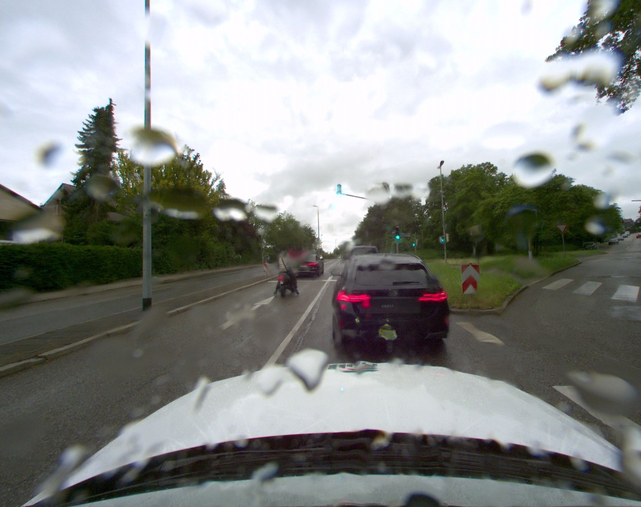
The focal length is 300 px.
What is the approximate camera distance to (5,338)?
6922 mm

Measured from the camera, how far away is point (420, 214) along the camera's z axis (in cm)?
5164

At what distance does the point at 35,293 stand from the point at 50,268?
123cm

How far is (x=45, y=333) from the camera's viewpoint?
248 inches

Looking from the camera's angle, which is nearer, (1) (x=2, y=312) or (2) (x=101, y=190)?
(1) (x=2, y=312)

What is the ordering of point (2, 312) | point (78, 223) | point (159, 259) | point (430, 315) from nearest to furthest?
point (430, 315) < point (2, 312) < point (159, 259) < point (78, 223)

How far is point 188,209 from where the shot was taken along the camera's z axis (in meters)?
29.7

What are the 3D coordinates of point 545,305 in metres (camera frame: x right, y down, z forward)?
(5.74, 1.29, 7.11)

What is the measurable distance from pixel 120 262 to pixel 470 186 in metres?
39.9

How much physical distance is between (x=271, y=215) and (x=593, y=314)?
234ft

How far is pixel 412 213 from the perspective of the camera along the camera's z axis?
57.0 m

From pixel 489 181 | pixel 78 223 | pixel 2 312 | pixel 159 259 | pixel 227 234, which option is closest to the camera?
pixel 2 312

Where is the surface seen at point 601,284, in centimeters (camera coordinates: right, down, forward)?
(1021, 110, 990)

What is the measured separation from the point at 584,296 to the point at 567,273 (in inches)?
287

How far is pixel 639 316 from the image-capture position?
5.55 meters

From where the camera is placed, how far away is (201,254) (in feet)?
108

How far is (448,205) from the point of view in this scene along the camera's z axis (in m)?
44.9

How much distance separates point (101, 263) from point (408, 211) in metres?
49.7

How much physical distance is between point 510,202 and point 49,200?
4710cm

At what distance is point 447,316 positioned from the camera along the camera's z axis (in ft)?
13.4

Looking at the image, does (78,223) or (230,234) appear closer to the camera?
(78,223)

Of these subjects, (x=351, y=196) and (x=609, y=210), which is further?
(x=609, y=210)

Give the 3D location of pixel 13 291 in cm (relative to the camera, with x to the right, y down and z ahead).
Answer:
(-1307, 160, 1432)
